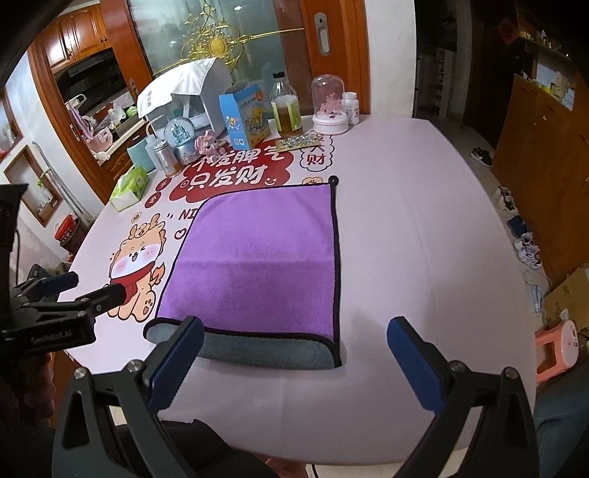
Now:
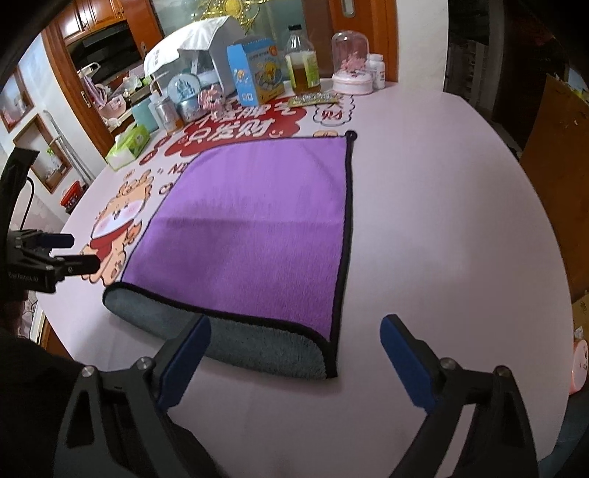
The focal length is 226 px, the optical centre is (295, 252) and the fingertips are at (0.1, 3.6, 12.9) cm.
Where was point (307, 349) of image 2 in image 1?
[320, 349]
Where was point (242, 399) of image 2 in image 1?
[278, 391]
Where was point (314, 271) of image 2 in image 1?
[317, 296]
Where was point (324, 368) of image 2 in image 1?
[333, 360]
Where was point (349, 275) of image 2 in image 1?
[341, 297]
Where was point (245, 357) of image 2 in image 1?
[277, 361]
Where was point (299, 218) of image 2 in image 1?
[301, 258]
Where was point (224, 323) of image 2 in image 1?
[257, 340]
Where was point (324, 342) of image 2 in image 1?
[330, 343]
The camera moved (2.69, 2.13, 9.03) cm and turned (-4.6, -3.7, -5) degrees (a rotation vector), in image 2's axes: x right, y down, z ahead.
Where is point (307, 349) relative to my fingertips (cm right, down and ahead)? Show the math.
Match in image 1: (320, 349)
Lens distortion: small
Without the rotation = (320, 349) rotated by (4.6, 3.7, 5) degrees = (326, 331)
Disparity in x = 326 − 307 = 19 px
Pixels from centre = 326 − 295 = 31 px
Depth = (focal length × move right − pixels from centre × move ahead) / disparity = (226 × 2.69 − 31 × 9.03) / 19 = (607.94 − 279.93) / 19 = 328.01 / 19 = 17.3 cm
Right of the camera ≈ 1.0 cm
Down from the camera ≈ 7.9 cm
Offset = (right, down, depth) − fingertips = (1.0, 7.9, 17.3) − (0.1, 3.6, 12.9) = (0.9, 4.3, 4.4) cm
If I closed now, would that point be between the fingertips? no
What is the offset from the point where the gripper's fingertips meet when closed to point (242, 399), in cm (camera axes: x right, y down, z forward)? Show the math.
Match in image 1: (278, 391)
Lens distortion: too large to triangulate
Depth ≈ 16.3 cm
Right of the camera ≈ -4.6 cm
Down from the camera ≈ 12.8 cm
Offset = (right, down, depth) − fingertips = (-4.6, 12.8, 16.3) − (0.1, 3.6, 12.9) = (-4.7, 9.2, 3.4) cm
If I closed now, would that point be between the fingertips? no
